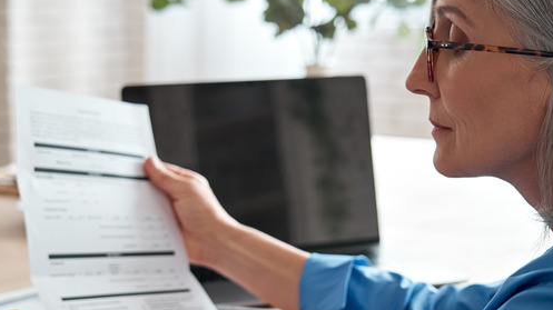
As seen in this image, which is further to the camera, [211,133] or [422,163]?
[422,163]

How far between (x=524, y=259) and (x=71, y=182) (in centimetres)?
78

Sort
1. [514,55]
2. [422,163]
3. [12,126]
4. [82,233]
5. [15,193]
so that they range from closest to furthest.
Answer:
[514,55]
[82,233]
[15,193]
[422,163]
[12,126]

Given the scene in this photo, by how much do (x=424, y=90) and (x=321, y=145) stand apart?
0.53 meters

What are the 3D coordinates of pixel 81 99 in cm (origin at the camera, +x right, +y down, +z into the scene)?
(-26, -7, 125)

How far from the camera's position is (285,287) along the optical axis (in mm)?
1254

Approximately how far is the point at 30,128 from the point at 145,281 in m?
0.24

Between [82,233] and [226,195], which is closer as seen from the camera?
[82,233]

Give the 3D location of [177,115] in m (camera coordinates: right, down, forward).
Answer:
(-0.15, -0.06, 1.45)

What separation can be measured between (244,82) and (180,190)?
0.30 m

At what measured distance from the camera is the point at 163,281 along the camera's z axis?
122 centimetres

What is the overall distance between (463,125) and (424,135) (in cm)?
272

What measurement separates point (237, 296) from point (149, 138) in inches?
10.0

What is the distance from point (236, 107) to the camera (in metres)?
1.51

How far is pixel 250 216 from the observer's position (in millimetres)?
1482

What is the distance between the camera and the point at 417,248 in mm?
1597

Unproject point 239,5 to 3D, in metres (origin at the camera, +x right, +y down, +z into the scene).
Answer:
(-0.14, -0.59, 3.66)

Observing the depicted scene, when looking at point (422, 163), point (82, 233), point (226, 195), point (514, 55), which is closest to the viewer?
point (514, 55)

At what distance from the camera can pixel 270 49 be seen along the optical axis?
11.9 ft

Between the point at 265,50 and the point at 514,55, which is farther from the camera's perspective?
the point at 265,50

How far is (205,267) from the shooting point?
4.51 feet

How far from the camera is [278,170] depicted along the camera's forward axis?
1.52 meters

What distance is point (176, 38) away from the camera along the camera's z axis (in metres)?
3.74
